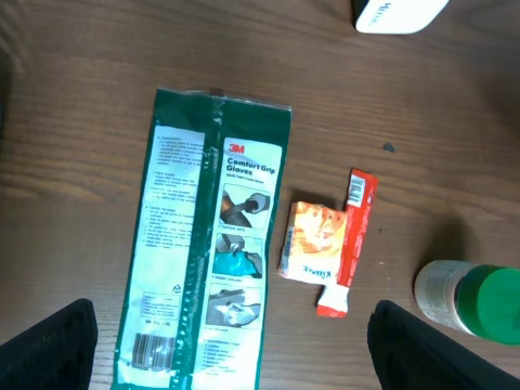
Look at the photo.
If the jar tows the green glove pack behind it, which way is the pair heading in the image, left or right? Right.
Consider two statements: the green glove pack is to the right of the jar, and the green glove pack is to the left of the jar. Which statement fails, the first claim or the second claim? The first claim.
